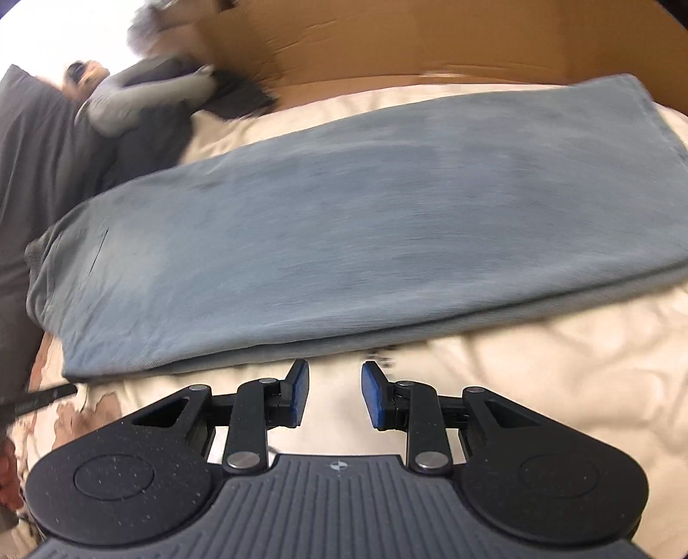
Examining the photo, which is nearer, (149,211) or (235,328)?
(235,328)

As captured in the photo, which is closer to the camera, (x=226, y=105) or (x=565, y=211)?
(x=565, y=211)

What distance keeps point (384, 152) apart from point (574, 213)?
0.167 meters

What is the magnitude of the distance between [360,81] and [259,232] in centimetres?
33.9

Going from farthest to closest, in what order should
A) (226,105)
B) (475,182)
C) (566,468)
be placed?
(226,105), (475,182), (566,468)

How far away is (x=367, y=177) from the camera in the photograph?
25.4 cm

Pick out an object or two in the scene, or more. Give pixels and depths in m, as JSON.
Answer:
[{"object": "jeans", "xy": [344, 236], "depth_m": 0.228}, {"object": "grey garment", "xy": [142, 99], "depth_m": 0.394}]

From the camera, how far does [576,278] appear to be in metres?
0.150

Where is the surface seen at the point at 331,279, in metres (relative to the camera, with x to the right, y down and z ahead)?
(-0.004, -0.005, 0.206)

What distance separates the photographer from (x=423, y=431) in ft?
0.213

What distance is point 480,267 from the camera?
180 mm

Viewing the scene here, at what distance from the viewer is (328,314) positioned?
7.61 inches

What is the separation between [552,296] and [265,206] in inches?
9.71

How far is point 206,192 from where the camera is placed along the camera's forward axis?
33.9 centimetres

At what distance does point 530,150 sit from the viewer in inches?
8.27

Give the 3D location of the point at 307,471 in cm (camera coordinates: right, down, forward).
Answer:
(-0.6, 3.5, 5.2)

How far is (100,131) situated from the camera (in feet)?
1.402

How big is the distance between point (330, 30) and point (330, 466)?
550mm
